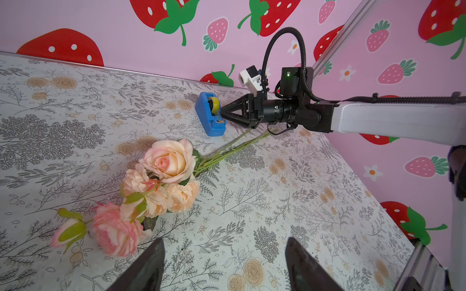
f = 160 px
If I tell someone standing where the camera is to look right of the leaf at [65, 213] to find the yellowish tape roll at [216, 102], is that correct advice? -> yes
Using only one horizontal arrow key, which one, left or right, walks a crosshair from the yellowish tape roll at [216, 102] onto the leaf at [65, 213]? -> left
